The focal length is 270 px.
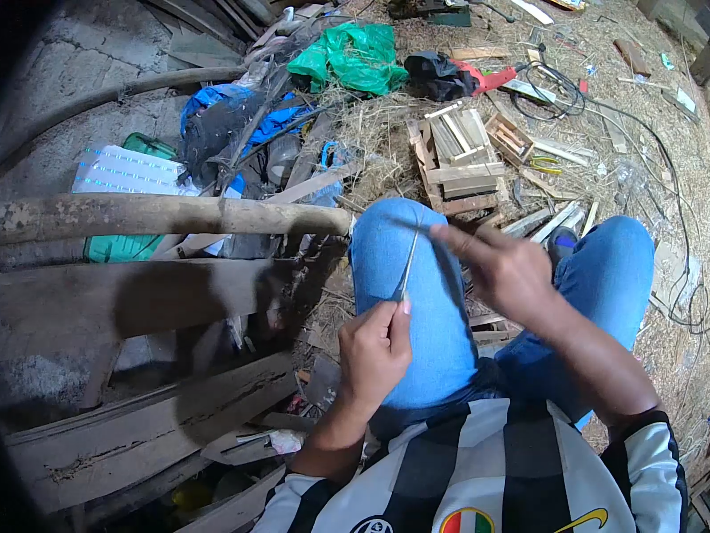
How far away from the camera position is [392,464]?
0.874 feet

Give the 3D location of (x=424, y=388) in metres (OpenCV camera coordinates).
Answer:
(0.095, 0.172, 0.348)

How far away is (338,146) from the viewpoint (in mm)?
778

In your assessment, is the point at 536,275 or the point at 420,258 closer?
the point at 536,275

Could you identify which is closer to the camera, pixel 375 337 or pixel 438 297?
pixel 375 337

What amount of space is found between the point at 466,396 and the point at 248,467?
3.852 ft

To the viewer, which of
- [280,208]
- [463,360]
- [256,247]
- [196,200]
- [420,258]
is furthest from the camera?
[256,247]

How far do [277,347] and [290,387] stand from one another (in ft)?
0.562

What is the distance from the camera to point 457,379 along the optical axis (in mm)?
371

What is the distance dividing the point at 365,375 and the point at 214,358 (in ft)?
2.548

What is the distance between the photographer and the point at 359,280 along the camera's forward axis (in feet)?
1.171

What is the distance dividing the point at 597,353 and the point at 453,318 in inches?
7.72

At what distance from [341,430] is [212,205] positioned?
477 millimetres

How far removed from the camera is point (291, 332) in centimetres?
96.1

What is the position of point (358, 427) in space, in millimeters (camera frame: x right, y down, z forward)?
(-1, 199, 299)

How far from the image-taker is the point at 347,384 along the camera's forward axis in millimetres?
294

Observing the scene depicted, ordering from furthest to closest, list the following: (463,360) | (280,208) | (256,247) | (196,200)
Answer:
(256,247), (280,208), (196,200), (463,360)

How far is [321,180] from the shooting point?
2.512ft

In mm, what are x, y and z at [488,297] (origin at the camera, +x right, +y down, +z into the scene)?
(140, 32, 264)

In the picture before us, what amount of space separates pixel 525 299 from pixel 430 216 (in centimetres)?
15.1

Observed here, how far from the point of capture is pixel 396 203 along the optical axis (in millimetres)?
341

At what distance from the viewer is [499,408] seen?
1.040ft
